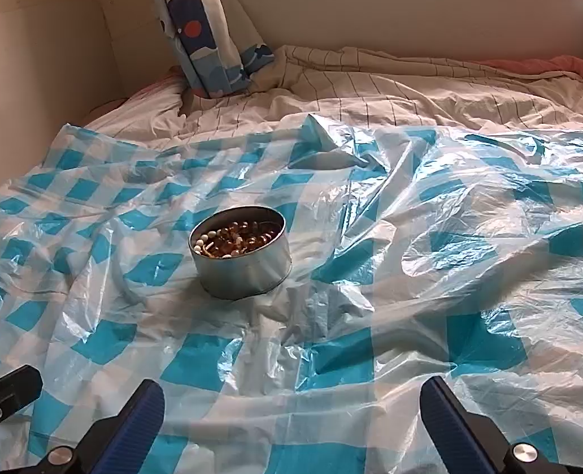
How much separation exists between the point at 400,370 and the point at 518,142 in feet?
1.65

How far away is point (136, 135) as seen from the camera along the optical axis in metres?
0.78

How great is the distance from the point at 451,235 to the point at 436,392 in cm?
23.9

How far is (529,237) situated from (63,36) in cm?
140.6

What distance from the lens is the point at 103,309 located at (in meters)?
0.33

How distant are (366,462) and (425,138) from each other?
50.9 cm

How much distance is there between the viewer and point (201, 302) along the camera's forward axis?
0.32m

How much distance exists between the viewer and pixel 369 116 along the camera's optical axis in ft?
2.15

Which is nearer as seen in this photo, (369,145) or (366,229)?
(366,229)

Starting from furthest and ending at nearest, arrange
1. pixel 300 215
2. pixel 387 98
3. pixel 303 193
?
pixel 387 98 → pixel 303 193 → pixel 300 215

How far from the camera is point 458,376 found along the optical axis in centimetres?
19.7

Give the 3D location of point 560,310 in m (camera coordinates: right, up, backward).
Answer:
(0.200, -0.045, -0.198)

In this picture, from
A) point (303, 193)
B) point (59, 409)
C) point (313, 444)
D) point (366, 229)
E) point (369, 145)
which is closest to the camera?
point (313, 444)

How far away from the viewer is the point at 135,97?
900 millimetres

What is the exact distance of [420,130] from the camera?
0.57 metres

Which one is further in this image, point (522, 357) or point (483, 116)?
point (483, 116)

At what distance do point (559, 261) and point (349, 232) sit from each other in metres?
0.21

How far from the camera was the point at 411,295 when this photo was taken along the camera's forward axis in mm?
256

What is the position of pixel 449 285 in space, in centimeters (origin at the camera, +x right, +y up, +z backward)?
(12.1, -3.4, -24.5)

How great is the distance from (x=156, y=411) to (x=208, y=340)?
186 millimetres

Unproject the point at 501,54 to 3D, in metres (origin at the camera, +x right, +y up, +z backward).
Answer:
(0.670, 0.628, -0.873)

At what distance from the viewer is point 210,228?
14.49 inches
